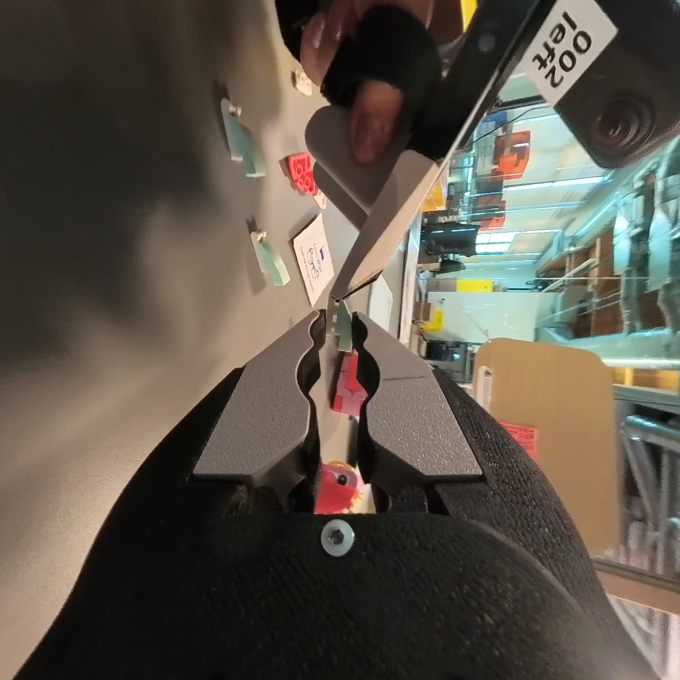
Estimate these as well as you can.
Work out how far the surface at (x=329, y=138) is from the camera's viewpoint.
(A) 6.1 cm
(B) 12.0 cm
B
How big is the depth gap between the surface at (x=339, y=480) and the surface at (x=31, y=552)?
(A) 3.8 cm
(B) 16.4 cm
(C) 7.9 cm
B
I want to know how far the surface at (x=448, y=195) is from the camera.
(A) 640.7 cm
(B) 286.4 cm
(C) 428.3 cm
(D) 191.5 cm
C
